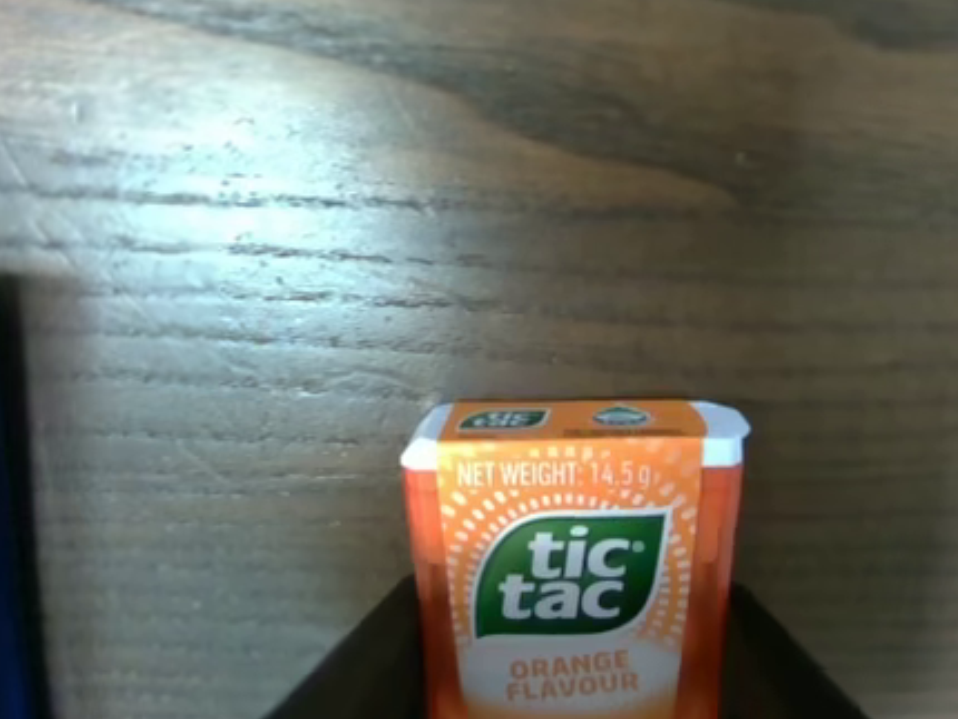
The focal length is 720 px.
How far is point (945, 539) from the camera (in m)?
0.109
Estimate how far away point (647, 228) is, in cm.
9.3
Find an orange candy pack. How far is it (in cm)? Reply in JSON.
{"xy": [571, 495], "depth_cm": 7.6}
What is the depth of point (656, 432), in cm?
7.8
